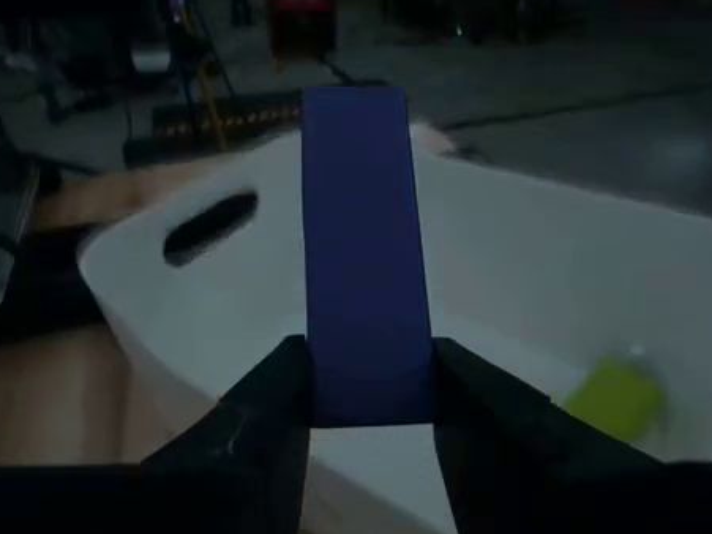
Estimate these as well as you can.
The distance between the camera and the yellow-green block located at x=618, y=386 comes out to 18.7 cm.
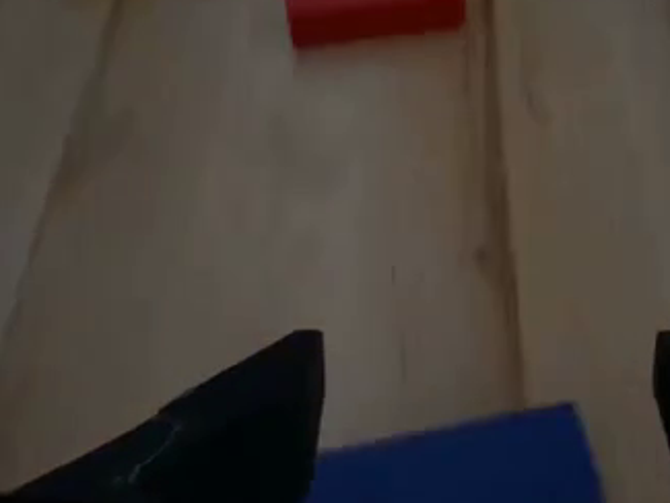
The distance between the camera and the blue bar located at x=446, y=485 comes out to 14.9 cm.
